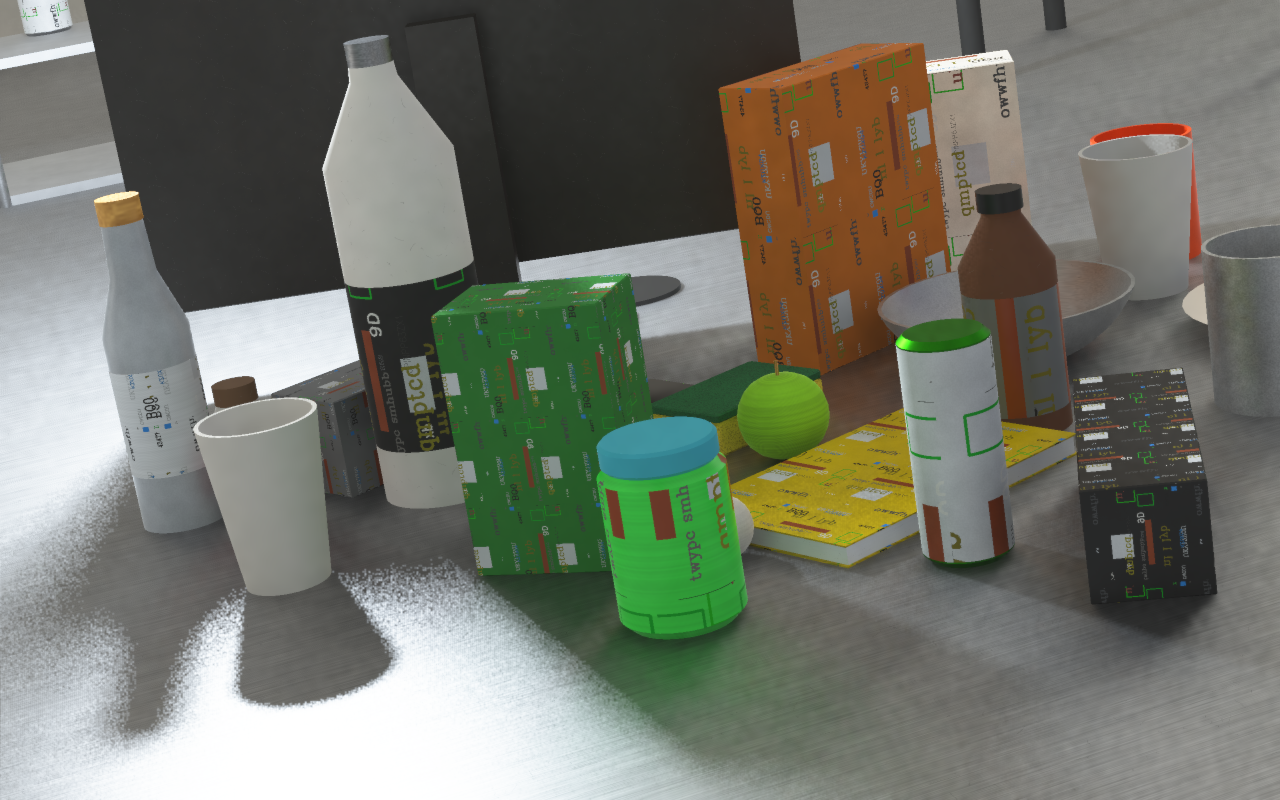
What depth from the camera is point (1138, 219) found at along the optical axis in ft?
5.841

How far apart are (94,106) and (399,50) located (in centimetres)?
217.4

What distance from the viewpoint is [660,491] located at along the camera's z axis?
4.154 ft

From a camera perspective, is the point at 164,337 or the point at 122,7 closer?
the point at 164,337

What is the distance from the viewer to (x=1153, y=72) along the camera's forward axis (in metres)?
2.721

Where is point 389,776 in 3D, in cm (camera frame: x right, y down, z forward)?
(-12.6, 18.9, 118.2)

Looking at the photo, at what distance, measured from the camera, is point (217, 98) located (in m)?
1.890

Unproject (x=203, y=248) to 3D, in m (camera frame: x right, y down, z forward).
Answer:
(-0.357, -0.124, 1.925)

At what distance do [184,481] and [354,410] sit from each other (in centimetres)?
12.5

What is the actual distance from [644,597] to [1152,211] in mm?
670

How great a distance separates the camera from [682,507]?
50.01 inches

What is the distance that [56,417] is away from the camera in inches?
77.78

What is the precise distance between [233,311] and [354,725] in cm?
106.9

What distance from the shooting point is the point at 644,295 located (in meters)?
2.051

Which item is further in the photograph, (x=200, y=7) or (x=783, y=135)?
(x=200, y=7)

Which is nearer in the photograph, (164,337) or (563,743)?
(563,743)

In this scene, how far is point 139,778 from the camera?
4.028 feet

